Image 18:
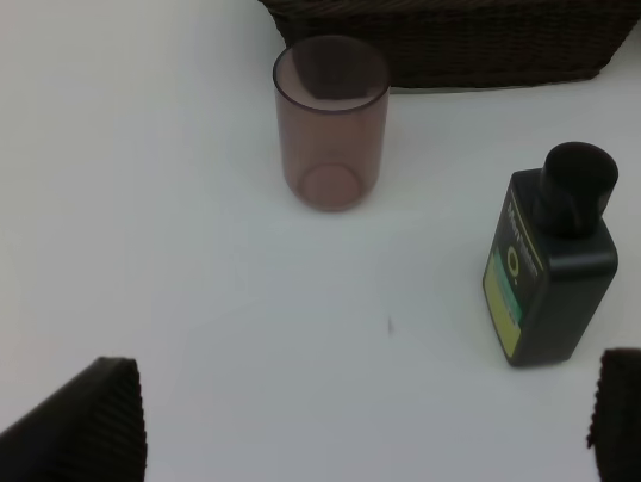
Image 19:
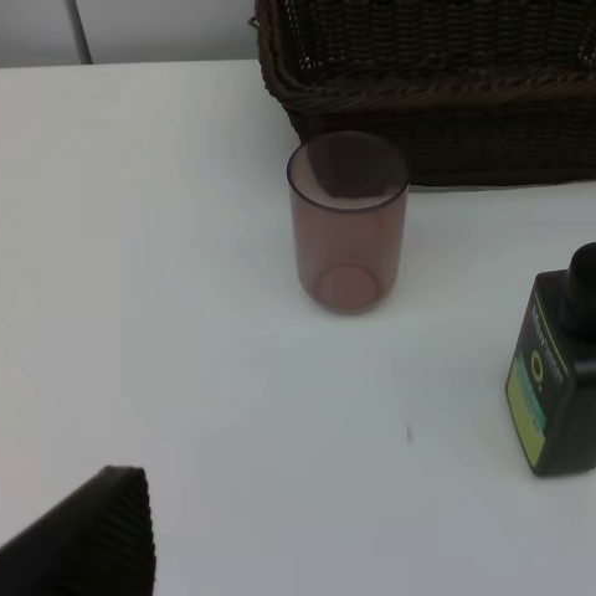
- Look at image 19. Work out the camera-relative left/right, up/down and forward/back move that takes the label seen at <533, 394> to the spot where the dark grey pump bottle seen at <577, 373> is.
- 8 mm right, 16 mm up, 54 mm back.
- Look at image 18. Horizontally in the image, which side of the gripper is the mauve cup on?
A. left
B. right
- A
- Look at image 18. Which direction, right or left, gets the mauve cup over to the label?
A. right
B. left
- A
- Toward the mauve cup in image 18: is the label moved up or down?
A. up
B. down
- A
